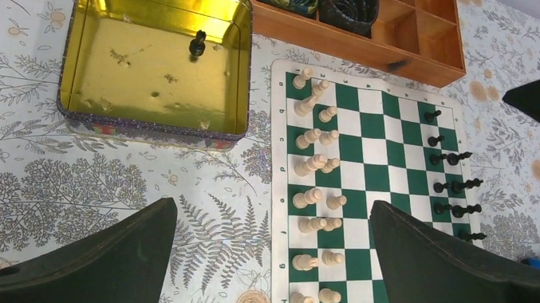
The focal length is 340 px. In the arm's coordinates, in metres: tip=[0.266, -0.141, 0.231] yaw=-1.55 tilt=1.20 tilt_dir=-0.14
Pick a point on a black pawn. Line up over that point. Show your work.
Black pawn: at (434, 140)
Going straight down, the gripper lands at: (191, 242)
Error right in the picture ≈ 0.342 m
Error up in the picture ≈ 0.159 m
Picture right, in the arm's axes = (cos(yaw), sin(yaw)) = (cos(-1.55), sin(-1.55)) = (0.021, -1.000)
Picture up, in the arm's axes = (-sin(yaw), cos(yaw)) = (1.000, 0.021)
Move = error right × picture right + error up × picture up = 0.342 × (0.021, -1.000) + 0.159 × (1.000, 0.021) = (0.166, -0.339) m
New position = tip + move = (0.266, -0.141) + (0.166, -0.339) = (0.432, -0.480) m
Distance to move = √(0.166² + (-0.339)²) = 0.377 m
Lined up already (within 0.02 m)? 0.377 ≥ 0.02, so no
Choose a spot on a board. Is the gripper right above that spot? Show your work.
Board: at (384, 172)
Going straight down, the gripper lands at: (191, 242)
Error right in the picture ≈ 0.250 m
Error up in the picture ≈ 0.102 m
Picture right, in the arm's axes = (cos(yaw), sin(yaw)) = (cos(-1.55), sin(-1.55)) = (0.021, -1.000)
Picture up, in the arm's axes = (-sin(yaw), cos(yaw)) = (1.000, 0.021)
Move = error right × picture right + error up × picture up = 0.250 × (0.021, -1.000) + 0.102 × (1.000, 0.021) = (0.107, -0.248) m
New position = tip + move = (0.266, -0.141) + (0.107, -0.248) = (0.373, -0.389) m
Distance to move = √(0.107² + (-0.248)²) = 0.270 m
Lined up (within 0.02 m)? 0.270 ≥ 0.02, so no
